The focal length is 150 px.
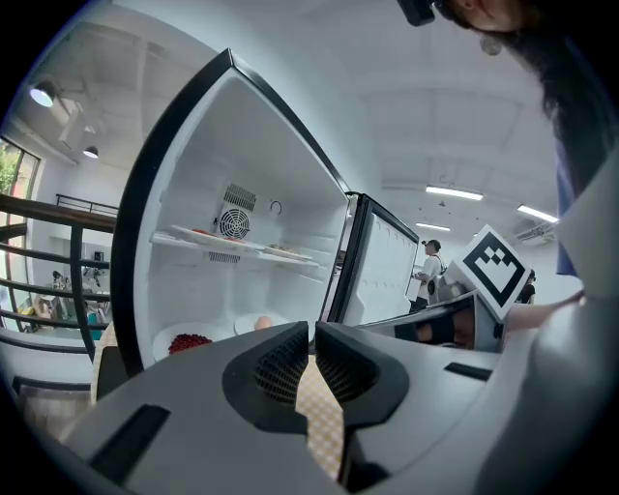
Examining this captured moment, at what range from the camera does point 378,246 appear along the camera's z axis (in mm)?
429

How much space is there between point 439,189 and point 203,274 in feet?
12.088

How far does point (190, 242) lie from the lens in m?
0.143

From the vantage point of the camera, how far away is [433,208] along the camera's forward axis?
3.855 meters

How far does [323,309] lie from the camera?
1.276 ft

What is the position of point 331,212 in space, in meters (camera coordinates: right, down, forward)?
(0.058, -0.106, 0.407)

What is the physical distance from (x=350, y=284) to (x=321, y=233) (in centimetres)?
16.3

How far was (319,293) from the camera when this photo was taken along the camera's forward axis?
39.1 centimetres

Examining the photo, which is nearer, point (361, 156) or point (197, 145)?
point (197, 145)

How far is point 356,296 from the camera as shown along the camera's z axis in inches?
14.80

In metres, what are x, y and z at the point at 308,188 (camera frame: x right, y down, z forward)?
(-0.007, -0.157, 0.357)

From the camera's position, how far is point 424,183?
314.9 cm

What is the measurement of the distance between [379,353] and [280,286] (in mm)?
427

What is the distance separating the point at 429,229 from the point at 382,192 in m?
2.726

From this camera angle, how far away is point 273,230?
0.460 m

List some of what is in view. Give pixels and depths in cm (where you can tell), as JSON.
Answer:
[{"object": "person", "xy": [429, 271]}, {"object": "red food", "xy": [189, 341], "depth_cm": 20.0}]

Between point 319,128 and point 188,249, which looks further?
point 319,128

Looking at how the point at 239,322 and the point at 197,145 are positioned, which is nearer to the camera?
the point at 197,145
